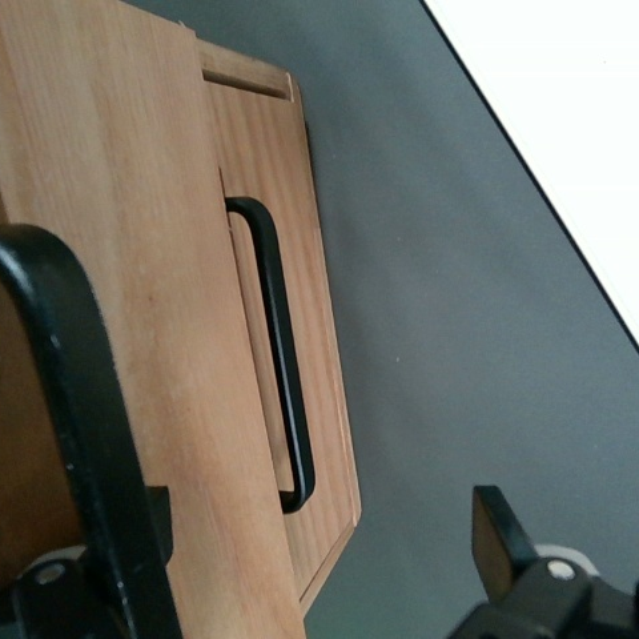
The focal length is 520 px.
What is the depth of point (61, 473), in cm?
12.8
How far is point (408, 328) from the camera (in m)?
0.37
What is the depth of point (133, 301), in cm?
15.8
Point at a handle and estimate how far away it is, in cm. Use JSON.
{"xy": [266, 246], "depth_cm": 24.6}
